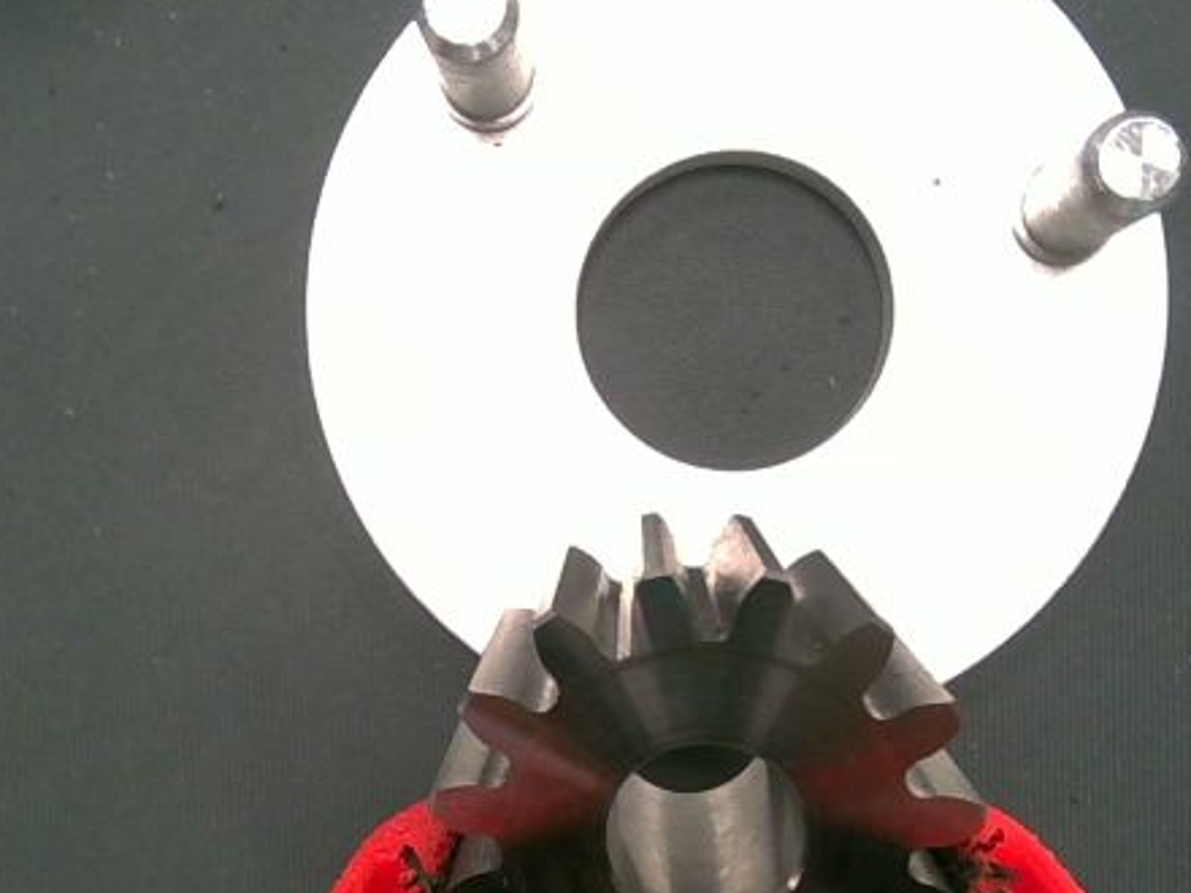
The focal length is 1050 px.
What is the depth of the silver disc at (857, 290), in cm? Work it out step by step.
True size ≈ 13.8 cm
Edges: (312, 256), (1166, 310)
Size in the image = √((1166 − 312)² + (310 − 256)²) = 856 px
Depth = focal length × true size / size in the image = 1050 × 13.8 / 856 = 16.9 cm
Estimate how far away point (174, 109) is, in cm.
17.4
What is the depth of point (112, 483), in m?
0.178
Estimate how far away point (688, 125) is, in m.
0.165
